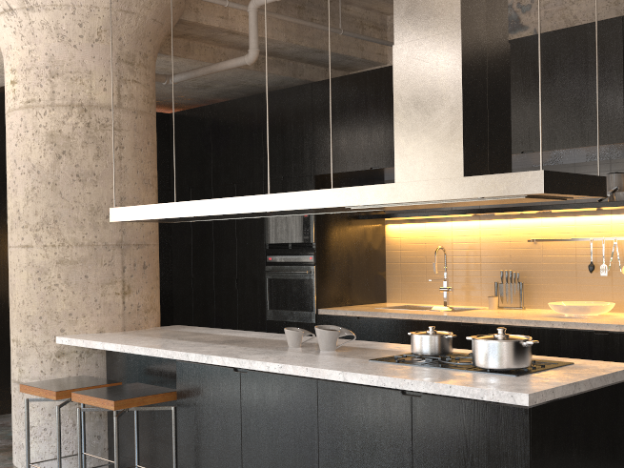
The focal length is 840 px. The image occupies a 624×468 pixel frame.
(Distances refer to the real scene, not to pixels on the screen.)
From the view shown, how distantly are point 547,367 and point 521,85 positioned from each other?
3053 millimetres

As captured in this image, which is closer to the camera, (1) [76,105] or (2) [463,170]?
(2) [463,170]

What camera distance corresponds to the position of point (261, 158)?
8234 millimetres

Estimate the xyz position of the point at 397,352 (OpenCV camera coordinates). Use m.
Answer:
(0.45, 0.62, 4.43)

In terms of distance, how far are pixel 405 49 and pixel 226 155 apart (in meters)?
4.90

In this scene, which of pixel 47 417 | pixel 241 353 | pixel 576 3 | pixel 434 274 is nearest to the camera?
pixel 241 353

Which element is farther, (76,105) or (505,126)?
(76,105)

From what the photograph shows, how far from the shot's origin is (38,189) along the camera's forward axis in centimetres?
574

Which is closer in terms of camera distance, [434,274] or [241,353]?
[241,353]

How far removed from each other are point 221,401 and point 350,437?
896mm

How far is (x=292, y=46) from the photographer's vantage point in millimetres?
7620

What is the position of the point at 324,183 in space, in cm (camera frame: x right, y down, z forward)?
(11, -47, 784)

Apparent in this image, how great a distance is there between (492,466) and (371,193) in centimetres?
136

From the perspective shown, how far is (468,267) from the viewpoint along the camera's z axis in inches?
306

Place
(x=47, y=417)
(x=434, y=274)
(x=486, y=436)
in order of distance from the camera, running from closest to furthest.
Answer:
1. (x=486, y=436)
2. (x=47, y=417)
3. (x=434, y=274)

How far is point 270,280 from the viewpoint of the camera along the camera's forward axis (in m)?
8.16

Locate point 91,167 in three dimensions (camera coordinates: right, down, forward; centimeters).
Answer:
(-150, -45, 576)

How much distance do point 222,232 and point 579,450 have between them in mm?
5703

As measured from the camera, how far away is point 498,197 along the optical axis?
139 inches

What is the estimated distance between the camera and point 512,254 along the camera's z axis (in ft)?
24.4

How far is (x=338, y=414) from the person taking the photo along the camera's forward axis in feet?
12.4

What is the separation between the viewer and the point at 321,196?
4156 millimetres

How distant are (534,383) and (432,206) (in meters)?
1.05
